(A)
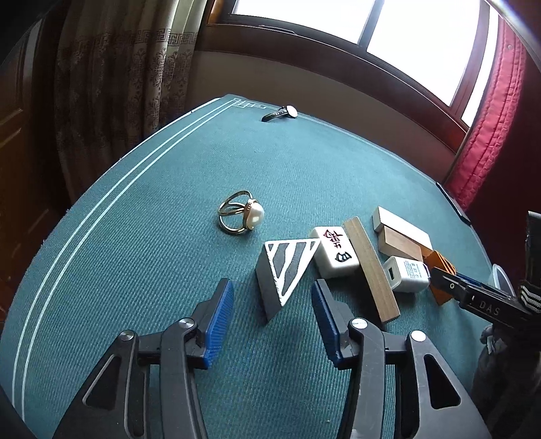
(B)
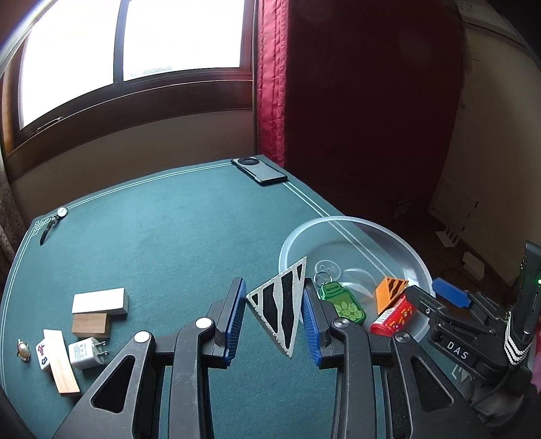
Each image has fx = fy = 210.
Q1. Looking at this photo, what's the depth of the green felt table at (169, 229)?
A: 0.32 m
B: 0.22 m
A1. A

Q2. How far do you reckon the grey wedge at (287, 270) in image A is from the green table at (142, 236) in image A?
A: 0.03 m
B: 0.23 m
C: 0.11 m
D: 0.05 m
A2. C

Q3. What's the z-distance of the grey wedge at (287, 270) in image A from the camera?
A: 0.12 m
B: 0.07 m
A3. A

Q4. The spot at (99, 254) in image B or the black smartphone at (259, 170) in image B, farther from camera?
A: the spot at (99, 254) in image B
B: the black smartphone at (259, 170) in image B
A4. B

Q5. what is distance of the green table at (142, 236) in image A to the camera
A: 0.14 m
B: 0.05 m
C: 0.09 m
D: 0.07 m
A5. A

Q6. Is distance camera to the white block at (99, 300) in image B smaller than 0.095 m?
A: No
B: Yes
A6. A

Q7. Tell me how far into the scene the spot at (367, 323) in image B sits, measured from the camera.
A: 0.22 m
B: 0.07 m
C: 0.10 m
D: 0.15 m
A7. A

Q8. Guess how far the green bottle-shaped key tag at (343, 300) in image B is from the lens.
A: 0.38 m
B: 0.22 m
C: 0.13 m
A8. B

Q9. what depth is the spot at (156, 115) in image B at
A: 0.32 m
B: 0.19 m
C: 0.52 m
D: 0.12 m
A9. C

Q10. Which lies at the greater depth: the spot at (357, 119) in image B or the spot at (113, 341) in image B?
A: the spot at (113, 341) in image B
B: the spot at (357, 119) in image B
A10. B

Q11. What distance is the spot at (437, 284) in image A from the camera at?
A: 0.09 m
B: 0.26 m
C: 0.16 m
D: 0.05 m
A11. C

